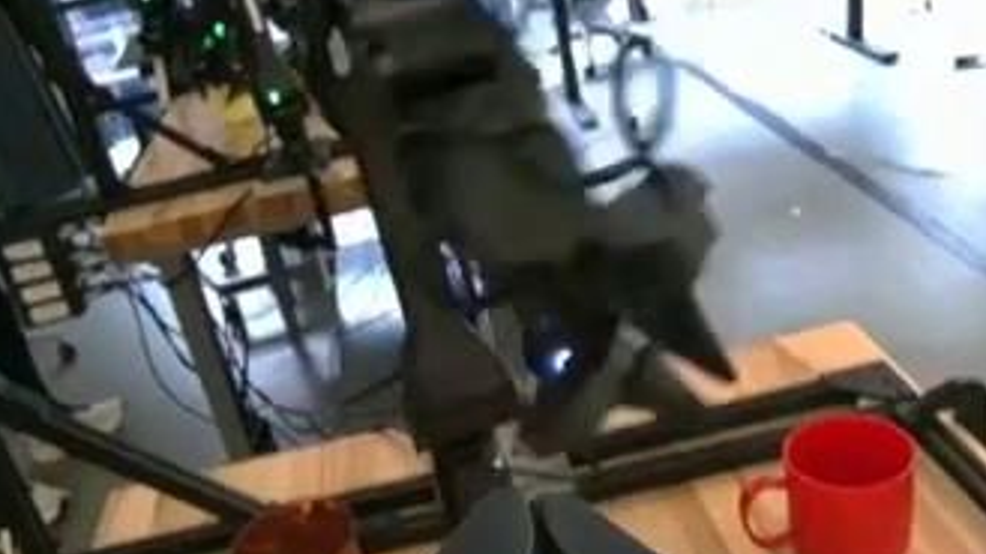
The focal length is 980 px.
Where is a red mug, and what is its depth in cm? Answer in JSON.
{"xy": [846, 483], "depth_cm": 70.5}
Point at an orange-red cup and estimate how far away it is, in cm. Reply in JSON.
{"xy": [295, 549], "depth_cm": 71.4}
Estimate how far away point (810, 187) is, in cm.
345.6
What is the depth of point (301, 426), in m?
2.505
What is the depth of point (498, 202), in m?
0.433
